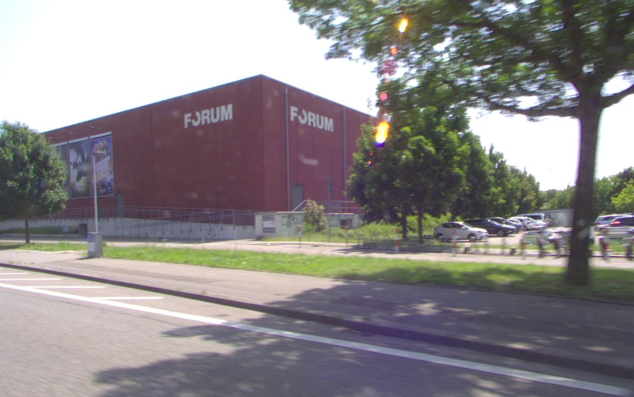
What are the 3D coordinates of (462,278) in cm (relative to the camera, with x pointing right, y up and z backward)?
(317, -167, -909)

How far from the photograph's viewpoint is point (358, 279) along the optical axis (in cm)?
1042

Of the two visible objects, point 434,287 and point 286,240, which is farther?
point 286,240

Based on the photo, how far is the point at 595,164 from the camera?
25.6 feet

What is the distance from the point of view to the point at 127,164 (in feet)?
150

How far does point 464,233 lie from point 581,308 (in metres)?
24.8

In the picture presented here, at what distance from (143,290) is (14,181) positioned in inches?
948

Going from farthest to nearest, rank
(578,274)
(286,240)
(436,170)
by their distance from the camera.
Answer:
(286,240), (436,170), (578,274)

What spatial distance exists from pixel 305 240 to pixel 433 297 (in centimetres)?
1770

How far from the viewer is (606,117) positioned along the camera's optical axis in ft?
25.9

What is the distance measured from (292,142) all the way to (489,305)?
30.7m

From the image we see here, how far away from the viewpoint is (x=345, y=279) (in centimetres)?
1065

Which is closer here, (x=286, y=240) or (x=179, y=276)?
(x=179, y=276)

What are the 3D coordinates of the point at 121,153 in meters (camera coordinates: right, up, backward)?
(-19.96, 4.34, -46.29)

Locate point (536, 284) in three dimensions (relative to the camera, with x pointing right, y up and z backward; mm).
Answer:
(4298, -1614, -8044)

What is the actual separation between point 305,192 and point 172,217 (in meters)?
12.8

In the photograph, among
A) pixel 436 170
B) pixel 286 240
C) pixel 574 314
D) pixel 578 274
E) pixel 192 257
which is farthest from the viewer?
pixel 286 240

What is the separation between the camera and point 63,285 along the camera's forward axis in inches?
475

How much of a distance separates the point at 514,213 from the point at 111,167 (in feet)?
147

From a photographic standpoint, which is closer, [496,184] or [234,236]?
[234,236]

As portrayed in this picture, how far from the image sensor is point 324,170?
40.2m

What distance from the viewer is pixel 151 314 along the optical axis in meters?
7.88

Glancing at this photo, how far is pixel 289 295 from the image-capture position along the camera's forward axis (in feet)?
29.1
